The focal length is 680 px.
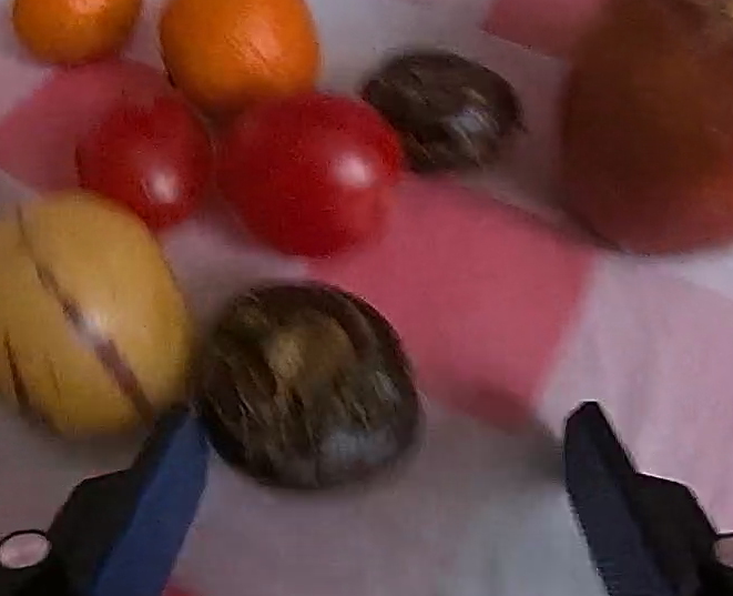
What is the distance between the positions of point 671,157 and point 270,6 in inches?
3.78

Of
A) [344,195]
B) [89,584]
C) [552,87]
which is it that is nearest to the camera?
[89,584]

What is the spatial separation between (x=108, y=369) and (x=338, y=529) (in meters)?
0.050

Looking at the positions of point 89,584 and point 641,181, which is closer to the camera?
point 89,584

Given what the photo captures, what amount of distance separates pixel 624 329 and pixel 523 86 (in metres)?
0.078

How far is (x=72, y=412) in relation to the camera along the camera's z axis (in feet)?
0.351

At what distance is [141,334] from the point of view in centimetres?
10.8

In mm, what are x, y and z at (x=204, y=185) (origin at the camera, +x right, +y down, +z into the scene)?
(-36, -25, 149)

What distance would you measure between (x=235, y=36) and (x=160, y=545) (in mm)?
111

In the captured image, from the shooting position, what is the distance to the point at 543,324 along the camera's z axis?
0.143 metres

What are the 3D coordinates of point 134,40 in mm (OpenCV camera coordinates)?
(-75, -81, 199)

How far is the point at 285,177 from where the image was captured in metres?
0.132

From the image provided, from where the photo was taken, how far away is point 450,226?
0.158m

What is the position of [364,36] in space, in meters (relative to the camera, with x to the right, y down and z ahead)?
(-0.001, -0.077, 0.192)

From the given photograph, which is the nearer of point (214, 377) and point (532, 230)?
point (214, 377)

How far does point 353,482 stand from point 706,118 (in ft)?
0.302

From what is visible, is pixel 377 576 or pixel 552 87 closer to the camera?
pixel 377 576

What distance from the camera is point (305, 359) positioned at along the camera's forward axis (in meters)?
0.113

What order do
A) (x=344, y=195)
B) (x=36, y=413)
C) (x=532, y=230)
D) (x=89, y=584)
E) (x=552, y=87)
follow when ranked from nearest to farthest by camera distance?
1. (x=89, y=584)
2. (x=36, y=413)
3. (x=344, y=195)
4. (x=532, y=230)
5. (x=552, y=87)

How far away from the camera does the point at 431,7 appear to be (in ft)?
0.639

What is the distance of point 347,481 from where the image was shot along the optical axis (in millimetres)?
114

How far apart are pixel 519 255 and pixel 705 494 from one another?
6.8cm

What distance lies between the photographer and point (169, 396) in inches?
4.63
